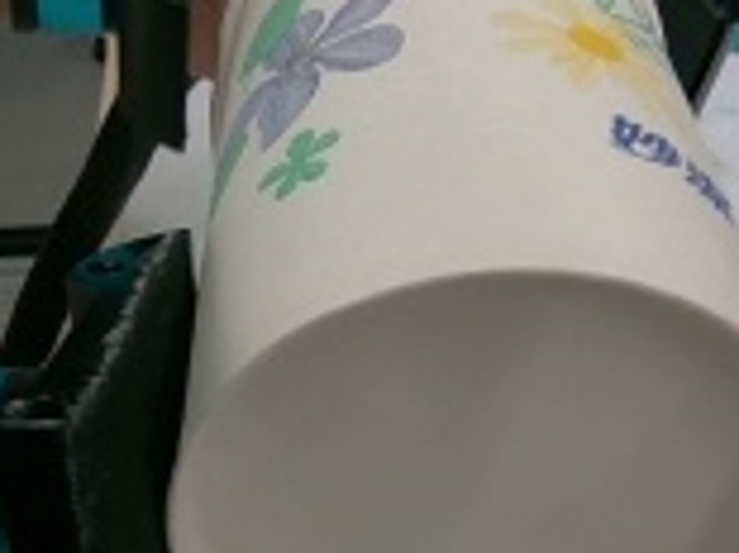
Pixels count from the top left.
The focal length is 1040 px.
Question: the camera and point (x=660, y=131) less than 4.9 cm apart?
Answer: no

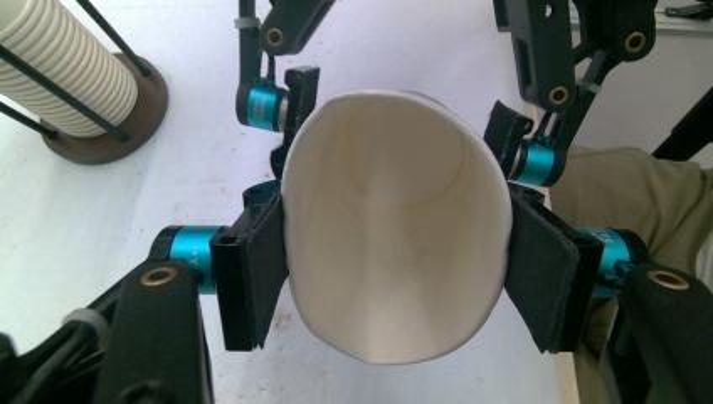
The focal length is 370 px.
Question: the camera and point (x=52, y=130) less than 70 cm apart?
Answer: yes

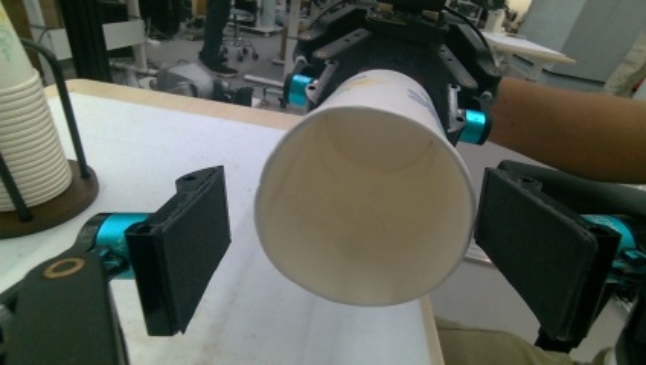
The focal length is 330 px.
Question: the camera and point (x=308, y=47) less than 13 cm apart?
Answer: no

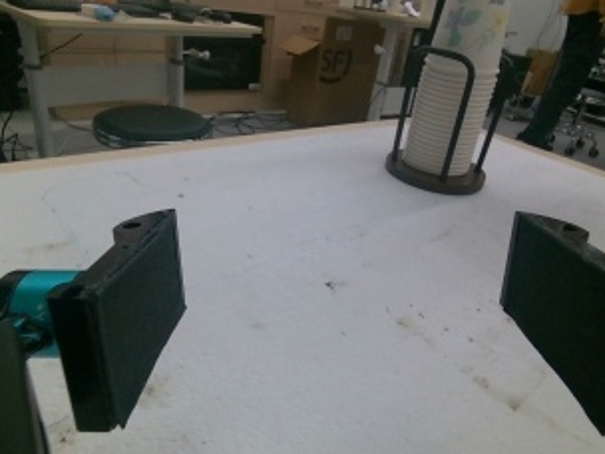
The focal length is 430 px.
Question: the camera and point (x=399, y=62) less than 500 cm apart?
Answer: yes

